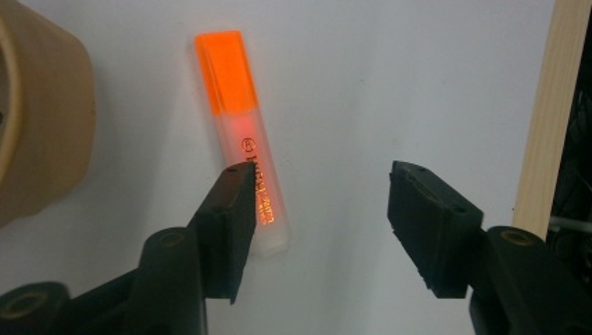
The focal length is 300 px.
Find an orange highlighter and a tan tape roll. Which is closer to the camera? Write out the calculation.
Orange highlighter: pixel (240, 133), depth: about 15.0 cm
Tan tape roll: pixel (43, 126), depth: about 8.1 cm
Compare the depths: 8.1 < 15.0
Closer: tan tape roll
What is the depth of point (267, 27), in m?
0.17
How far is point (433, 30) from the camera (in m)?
0.22
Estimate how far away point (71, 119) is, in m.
0.10
